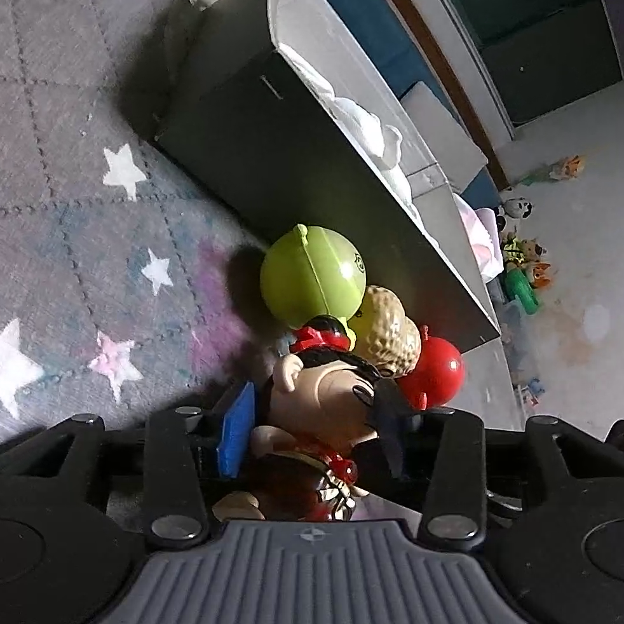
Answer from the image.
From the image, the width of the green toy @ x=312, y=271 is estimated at 4.6 cm.
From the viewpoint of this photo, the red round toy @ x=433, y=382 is 30.0 cm away.
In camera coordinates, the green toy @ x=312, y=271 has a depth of 19.4 cm.
